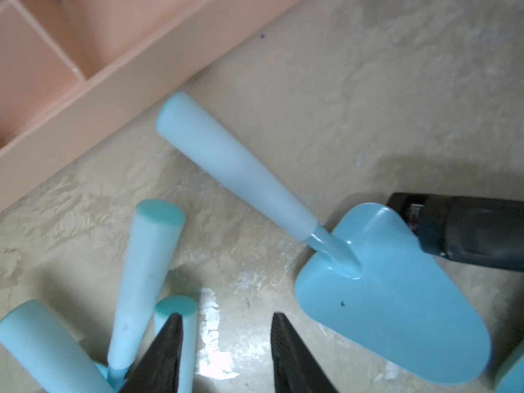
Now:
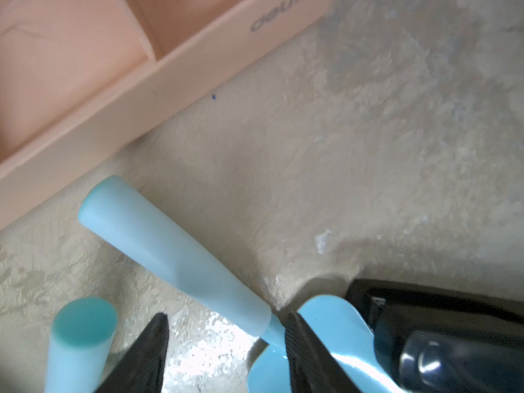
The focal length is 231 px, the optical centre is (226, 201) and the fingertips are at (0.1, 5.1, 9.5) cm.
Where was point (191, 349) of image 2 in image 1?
[241, 265]
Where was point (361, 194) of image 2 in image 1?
[396, 115]
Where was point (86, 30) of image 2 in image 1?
out of view
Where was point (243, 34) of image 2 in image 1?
out of view
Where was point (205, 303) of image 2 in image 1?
[259, 205]
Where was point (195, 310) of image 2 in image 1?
[245, 227]
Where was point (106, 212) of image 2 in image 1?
[179, 118]
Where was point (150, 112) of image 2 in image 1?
[215, 40]
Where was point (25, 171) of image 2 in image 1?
[121, 76]
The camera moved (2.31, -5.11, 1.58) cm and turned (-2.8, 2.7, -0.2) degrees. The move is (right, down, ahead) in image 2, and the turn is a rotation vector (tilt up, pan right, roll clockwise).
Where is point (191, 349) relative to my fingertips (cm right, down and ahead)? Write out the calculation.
Same point in image 1: (241, 265)
Lens distortion: small
Without the rotation = (241, 265) rotated by (2.8, -2.7, 0.2) degrees = (230, 253)
Disparity in y = 253 − 349 = -96 px
Pixels from centre = 253 − 201 = 52 px
Depth = (focal length × move down − pixels from centre × move ahead) / disparity = (231 × (-5.11) − 52 × 1.58) / (-96) = (-1180.41 − 82.16) / (-96) = -1262.57 / (-96) = 13.2 cm
Right of the camera ≈ -2.0 cm
Down from the camera ≈ 8.0 cm
From the fingertips = (right, down, depth) − fingertips = (-2.0, 8.0, 13.2) − (0.1, 5.1, 9.5) = (-2.1, 2.9, 3.7) cm
Between the fingers? no
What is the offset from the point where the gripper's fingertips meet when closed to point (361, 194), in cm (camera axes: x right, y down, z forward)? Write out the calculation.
Same point in image 1: (396, 115)
Lens distortion: small
Without the rotation = (396, 115) rotated by (2.8, -2.7, 0.2) degrees = (383, 106)
Disparity in y = 106 − 194 = -88 px
Pixels from centre = 106 − 201 = -95 px
Depth = (focal length × move down − pixels from centre × move ahead) / disparity = (231 × (-5.11) − (-95) × 1.58) / (-88) = (-1180.41 − (-150.1)) / (-88) = -1030.31 / (-88) = 11.7 cm
Right of the camera = (x − centre x) × depth / focal length = (361 − 226) × 11.7 / 231 = 6.8 cm
Down from the camera = (y − centre y) × depth / focal length = (194 − 201) × 11.7 / 231 = -0.4 cm
From the fingertips = (right, down, depth) − fingertips = (6.8, -0.4, 11.7) − (0.1, 5.1, 9.5) = (6.7, -5.5, 2.2) cm
Between the fingers? no
